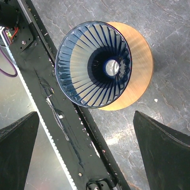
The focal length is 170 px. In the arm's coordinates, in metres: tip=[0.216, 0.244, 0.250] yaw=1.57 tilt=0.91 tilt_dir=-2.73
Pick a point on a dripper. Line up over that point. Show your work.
Dripper: at (79, 75)
Where the gripper would land: (105, 107)
Gap right in the image ≈ -0.051 m
Gap up in the image ≈ 0.038 m
Image right, in the arm's axes = (cos(yaw), sin(yaw)) = (cos(1.57), sin(1.57)) = (0.001, 1.000)
Image up, in the arm's axes = (-sin(yaw), cos(yaw)) = (-1.000, 0.001)
Move = gap right × image right + gap up × image up = -0.051 × (0.001, 1.000) + 0.038 × (-1.000, 0.001) = (-0.038, -0.051) m
Target = tip + move = (0.216, 0.244) + (-0.038, -0.051) = (0.178, 0.193) m
Distance to move = √((-0.038)² + (-0.051)²) = 0.064 m
Lined up already (within 0.02 m)? 0.064 ≥ 0.02, so no
